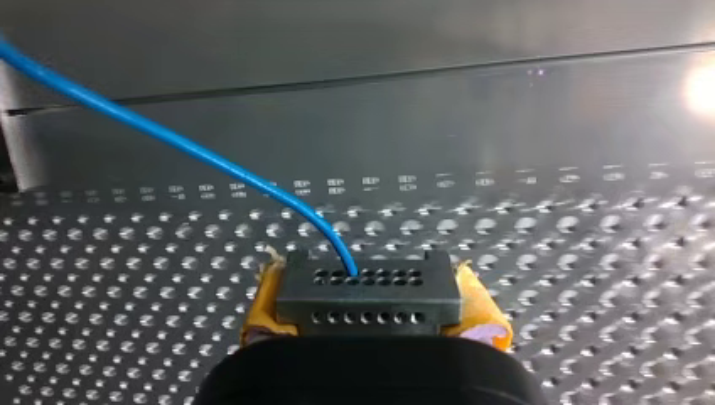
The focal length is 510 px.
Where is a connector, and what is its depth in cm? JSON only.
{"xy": [368, 286], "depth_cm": 11.7}
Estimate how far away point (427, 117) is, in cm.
25.9
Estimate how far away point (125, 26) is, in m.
0.285
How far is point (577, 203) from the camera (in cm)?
25.3
